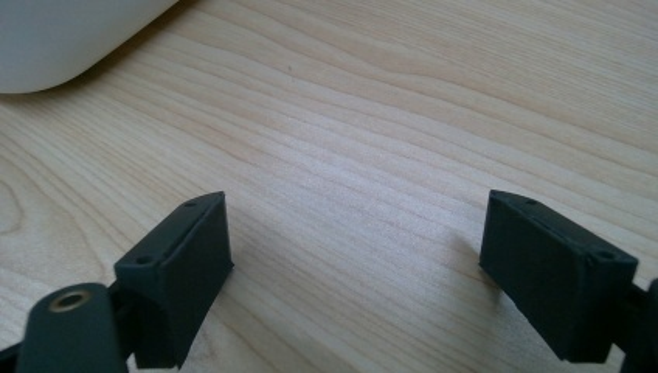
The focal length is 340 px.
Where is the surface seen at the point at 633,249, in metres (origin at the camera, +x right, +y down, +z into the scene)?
(0.097, 0.020, 0.107)

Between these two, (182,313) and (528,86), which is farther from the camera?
(528,86)

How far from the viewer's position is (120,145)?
125 millimetres

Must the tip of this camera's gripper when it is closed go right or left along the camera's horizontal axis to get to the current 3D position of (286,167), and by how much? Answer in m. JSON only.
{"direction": "left", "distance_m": 0.024}

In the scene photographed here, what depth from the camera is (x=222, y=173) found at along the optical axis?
0.119 meters

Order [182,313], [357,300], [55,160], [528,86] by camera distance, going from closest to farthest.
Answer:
[182,313] → [357,300] → [55,160] → [528,86]

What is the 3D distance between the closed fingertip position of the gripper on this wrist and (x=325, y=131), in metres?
0.033

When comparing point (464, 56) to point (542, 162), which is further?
point (464, 56)

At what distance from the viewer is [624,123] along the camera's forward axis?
13.2cm

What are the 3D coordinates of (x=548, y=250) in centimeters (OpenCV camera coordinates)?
(4.5, 1.3, 6.8)

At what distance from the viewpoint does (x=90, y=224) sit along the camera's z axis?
109 millimetres

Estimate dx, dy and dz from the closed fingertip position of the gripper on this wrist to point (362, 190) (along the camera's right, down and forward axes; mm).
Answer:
(3, -5, 4)

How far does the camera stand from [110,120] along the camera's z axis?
0.428 feet

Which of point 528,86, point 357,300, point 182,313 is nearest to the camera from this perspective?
point 182,313

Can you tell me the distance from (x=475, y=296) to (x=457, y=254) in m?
0.013

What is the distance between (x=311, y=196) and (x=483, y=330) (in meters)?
0.065

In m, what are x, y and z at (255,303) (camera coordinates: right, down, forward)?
(-0.021, 0.034, 0.097)

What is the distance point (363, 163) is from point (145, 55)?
0.110 m

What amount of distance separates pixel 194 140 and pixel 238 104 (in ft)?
0.074

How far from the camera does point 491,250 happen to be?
86 millimetres

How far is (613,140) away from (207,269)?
15.0cm

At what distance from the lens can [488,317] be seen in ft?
0.315

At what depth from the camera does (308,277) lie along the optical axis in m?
0.101

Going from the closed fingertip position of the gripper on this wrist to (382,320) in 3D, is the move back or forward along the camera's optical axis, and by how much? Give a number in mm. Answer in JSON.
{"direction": "back", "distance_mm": 17}

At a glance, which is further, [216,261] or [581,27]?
[581,27]

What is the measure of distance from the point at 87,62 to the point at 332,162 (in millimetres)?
105

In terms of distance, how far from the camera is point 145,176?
0.118 meters
